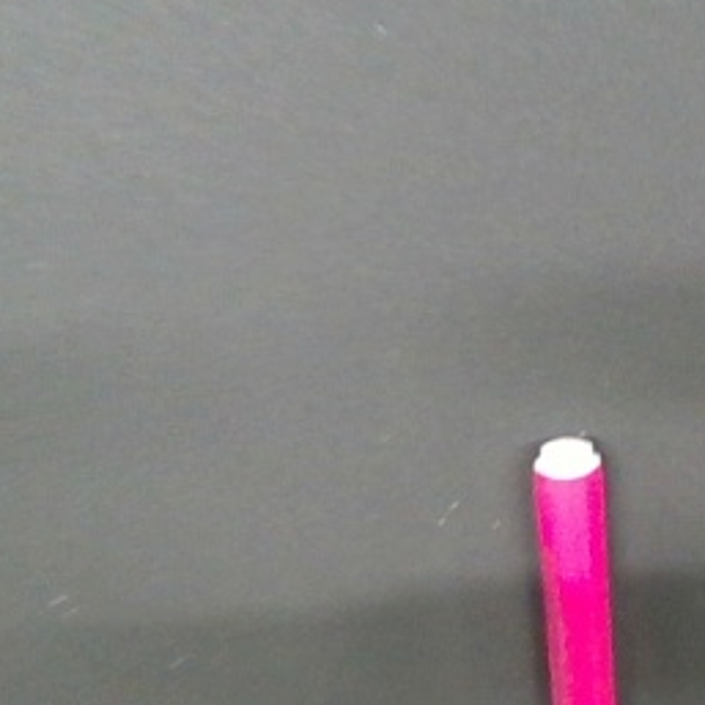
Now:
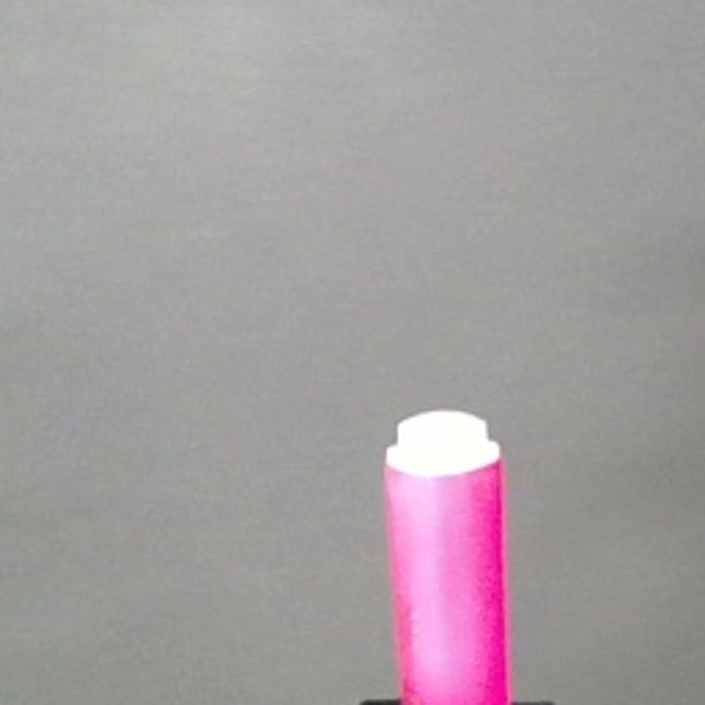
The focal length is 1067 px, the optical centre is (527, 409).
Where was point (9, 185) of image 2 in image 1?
out of view
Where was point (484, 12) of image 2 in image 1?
out of view
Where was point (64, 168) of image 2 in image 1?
out of view
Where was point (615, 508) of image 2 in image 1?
out of view
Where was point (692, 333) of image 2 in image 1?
out of view
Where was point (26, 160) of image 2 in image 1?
out of view
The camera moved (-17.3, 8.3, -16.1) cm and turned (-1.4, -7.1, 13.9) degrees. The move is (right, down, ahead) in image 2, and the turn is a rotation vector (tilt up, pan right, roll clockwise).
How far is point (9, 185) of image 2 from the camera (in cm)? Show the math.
Match in image 1: out of view, so can't triangulate
Estimated depth ≈ 42.3 cm
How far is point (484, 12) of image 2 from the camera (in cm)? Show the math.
Match in image 1: out of view, so can't triangulate
Estimated depth ≈ 39.6 cm
